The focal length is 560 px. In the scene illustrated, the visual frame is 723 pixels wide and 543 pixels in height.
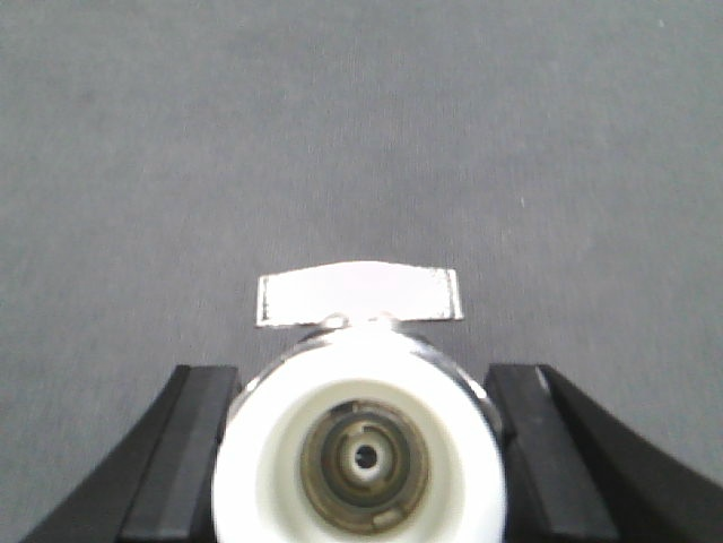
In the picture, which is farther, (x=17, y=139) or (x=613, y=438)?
(x=17, y=139)

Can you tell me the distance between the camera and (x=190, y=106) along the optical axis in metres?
0.458

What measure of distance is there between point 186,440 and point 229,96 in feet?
1.354

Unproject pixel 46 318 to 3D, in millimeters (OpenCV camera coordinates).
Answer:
(-197, 41, 355)

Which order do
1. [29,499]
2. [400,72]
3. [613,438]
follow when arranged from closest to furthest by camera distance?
[613,438] < [29,499] < [400,72]

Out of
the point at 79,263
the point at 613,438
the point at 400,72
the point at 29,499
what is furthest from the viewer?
the point at 400,72

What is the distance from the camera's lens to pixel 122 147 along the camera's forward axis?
43.5 cm

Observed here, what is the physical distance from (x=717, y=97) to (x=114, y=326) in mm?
478

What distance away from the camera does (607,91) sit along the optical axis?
458 mm

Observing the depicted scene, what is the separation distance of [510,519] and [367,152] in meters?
0.362

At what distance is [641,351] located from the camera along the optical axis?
1.115ft

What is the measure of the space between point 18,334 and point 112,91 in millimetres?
221

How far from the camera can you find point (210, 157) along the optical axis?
1.403 feet

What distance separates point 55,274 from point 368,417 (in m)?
0.339

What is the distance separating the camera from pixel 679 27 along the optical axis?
1.623 ft

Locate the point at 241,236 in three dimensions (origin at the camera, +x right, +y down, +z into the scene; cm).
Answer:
(-8.3, -1.1, 39.1)

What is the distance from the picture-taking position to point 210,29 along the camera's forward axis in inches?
19.92

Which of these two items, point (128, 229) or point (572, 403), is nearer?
point (572, 403)

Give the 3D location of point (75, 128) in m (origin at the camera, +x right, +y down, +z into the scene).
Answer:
(-0.225, -0.099, 0.445)

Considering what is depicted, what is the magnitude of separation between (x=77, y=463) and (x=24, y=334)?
0.304ft

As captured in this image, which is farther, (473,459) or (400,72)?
(400,72)

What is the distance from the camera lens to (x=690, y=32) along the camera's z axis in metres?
0.489

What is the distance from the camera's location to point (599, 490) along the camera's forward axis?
0.082 m
